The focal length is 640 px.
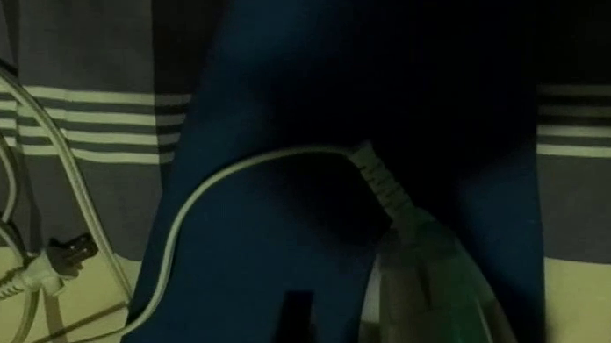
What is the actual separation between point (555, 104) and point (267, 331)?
7.72 inches

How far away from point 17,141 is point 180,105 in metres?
0.094

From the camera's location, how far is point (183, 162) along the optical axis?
340mm

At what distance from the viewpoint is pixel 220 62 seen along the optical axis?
0.323 m

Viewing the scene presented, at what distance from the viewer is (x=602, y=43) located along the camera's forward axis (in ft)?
1.005

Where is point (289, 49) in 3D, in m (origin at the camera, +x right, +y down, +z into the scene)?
(-0.007, -0.058, 0.316)

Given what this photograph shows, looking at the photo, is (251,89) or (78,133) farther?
(78,133)

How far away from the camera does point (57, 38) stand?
33.9 cm

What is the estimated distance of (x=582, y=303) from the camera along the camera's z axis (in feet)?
1.135

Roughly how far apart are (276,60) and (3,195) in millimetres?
175

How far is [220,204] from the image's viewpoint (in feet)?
1.123

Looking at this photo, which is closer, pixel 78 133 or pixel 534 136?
pixel 534 136

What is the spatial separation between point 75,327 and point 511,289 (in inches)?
10.12

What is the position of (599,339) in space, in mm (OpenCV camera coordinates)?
(170, 97, 352)

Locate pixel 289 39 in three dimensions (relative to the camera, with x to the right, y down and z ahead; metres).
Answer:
(-0.007, -0.062, 0.315)

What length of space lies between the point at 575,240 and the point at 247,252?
0.177 meters

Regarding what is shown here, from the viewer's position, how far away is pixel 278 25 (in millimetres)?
313

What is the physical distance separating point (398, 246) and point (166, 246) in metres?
0.128

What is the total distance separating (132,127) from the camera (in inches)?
13.58

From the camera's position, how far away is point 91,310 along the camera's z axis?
1.273 ft

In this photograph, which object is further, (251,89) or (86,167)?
(86,167)
